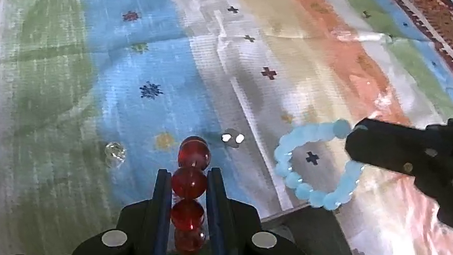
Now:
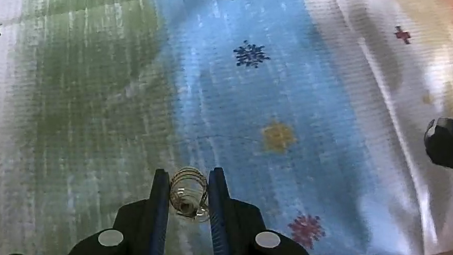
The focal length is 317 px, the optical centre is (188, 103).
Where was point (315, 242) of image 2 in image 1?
hidden
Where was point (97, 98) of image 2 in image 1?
[52, 116]
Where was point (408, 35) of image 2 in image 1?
[274, 73]
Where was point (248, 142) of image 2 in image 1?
[145, 143]
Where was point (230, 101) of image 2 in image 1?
[135, 119]
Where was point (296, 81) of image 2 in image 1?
[180, 107]
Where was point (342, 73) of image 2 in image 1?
[214, 101]
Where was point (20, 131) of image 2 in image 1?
[3, 135]
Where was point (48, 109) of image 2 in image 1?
[21, 122]
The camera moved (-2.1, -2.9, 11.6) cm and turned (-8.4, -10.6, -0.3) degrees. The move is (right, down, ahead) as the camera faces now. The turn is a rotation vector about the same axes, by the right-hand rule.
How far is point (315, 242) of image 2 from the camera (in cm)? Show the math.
Same point in image 1: hidden, so can't triangulate
Estimated depth ≈ 15.6 cm
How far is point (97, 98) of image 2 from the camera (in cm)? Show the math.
Same point in image 1: (52, 116)
Lens distortion: too large to triangulate
Estimated depth ≈ 18.9 cm
